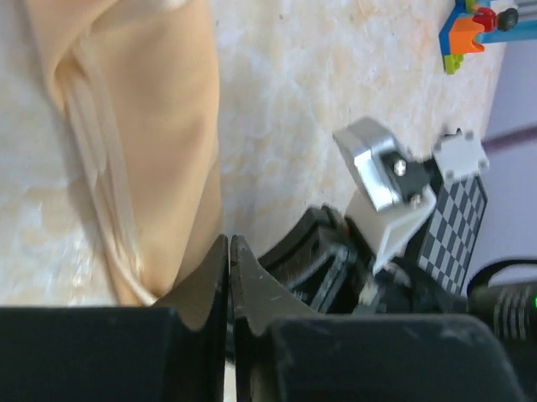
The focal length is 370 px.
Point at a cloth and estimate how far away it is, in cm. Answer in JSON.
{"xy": [127, 47], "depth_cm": 15.5}
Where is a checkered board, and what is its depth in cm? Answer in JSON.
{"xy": [439, 248], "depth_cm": 58.1}
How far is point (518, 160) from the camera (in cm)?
73.3
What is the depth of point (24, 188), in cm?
17.4
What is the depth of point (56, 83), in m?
0.16
